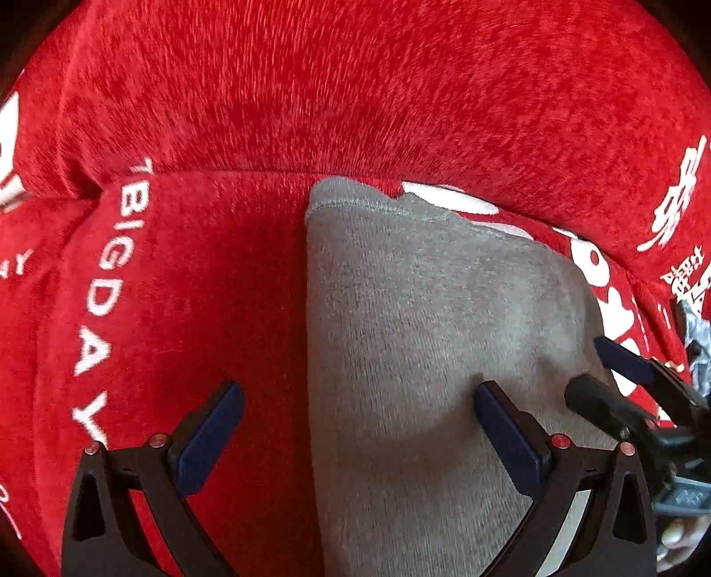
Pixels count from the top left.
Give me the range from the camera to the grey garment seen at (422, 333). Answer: 4.4 inches
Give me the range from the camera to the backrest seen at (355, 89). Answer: 4.5 inches
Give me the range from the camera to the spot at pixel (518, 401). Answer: 4.4 inches
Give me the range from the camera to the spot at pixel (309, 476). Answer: 3.8 inches
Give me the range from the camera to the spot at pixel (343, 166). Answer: 6.6 inches
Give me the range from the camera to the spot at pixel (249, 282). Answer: 4.9 inches
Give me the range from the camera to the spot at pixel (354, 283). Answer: 4.5 inches
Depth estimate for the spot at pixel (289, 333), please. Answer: 4.7 inches
